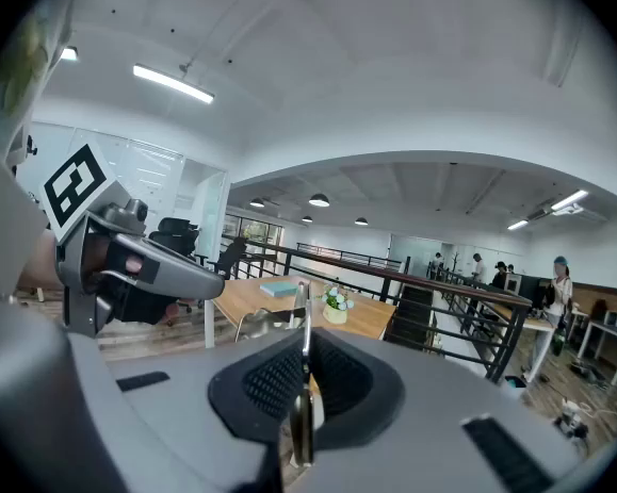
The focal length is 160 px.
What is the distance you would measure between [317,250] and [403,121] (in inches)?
247.69

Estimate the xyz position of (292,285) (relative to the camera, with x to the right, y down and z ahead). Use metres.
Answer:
(-0.116, 0.285, 1.137)

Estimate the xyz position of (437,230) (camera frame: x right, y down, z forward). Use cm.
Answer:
(422.5, -54.5, 442.3)

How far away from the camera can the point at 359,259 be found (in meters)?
6.326

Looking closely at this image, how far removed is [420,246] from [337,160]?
4.994m

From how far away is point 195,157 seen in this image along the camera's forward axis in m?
2.659

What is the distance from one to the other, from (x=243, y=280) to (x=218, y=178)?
10.920 ft

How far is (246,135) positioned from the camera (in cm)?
316.5

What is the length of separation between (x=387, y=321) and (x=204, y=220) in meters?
4.367

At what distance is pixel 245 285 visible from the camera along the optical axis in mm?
1029

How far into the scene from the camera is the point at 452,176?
273.0cm

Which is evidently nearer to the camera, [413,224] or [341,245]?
[413,224]

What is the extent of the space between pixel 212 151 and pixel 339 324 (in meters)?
3.919

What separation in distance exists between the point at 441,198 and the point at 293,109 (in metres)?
4.495

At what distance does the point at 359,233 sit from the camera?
6.356 metres

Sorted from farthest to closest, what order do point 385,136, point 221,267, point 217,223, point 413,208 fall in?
point 413,208 → point 217,223 → point 221,267 → point 385,136

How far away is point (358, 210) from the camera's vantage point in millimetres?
6121

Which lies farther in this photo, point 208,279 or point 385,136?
point 385,136

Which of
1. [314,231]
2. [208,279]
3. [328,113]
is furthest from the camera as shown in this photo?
[314,231]

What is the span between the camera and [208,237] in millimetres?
3466

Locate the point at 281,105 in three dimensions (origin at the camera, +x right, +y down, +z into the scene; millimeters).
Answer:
(-450, -2369, 2190)

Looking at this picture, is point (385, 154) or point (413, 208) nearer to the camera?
point (385, 154)

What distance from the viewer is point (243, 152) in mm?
3299
